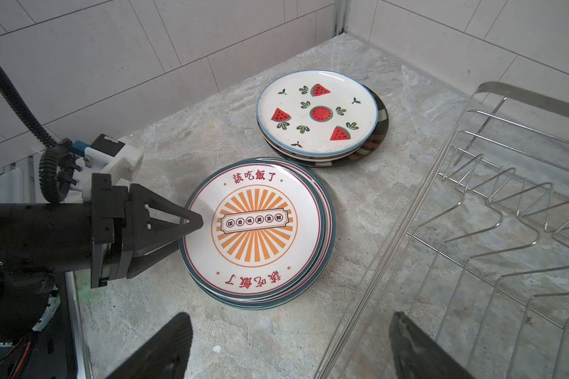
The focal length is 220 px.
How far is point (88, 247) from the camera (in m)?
0.188
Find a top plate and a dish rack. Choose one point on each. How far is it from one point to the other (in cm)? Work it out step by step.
Top plate: pixel (316, 108), depth ≈ 39.5 cm
Dish rack: pixel (491, 262), depth ≈ 27.7 cm
Offset in the image plane ≈ 30.5 cm
Depth offset = 39.5 − 27.7 = 11.8 cm
Straight-line distance = √(offset in the image plane² + depth offset²) = √(30.5² + 11.8²) = 32.7 cm
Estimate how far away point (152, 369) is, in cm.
6.7
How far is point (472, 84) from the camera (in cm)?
44.3
